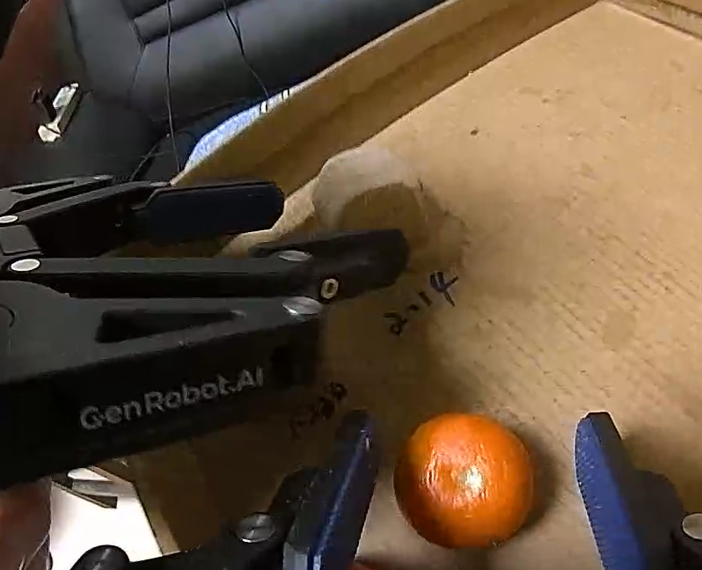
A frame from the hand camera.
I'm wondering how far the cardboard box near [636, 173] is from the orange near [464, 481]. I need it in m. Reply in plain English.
approx 0.130 metres
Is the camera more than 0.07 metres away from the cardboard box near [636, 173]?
Yes
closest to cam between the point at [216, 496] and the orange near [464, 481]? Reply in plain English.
The orange near [464, 481] is nearer.
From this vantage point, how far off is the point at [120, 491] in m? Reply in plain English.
It's roughly 1.063 metres from the lens.
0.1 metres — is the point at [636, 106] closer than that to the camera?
No
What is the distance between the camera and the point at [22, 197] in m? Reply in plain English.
Somewhere near 0.147 metres.
